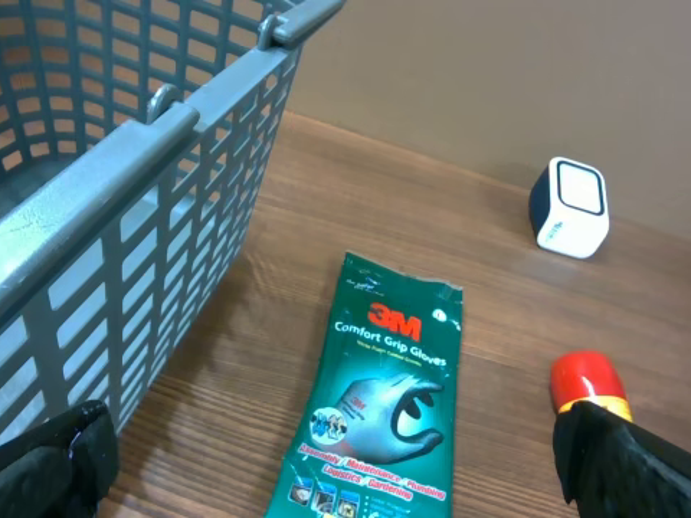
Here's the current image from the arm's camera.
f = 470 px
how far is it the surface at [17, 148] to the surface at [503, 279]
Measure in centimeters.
55.1
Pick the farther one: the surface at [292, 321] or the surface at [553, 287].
surface at [553, 287]
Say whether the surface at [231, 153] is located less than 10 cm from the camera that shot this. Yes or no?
No.
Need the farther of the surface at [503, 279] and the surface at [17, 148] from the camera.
surface at [503, 279]
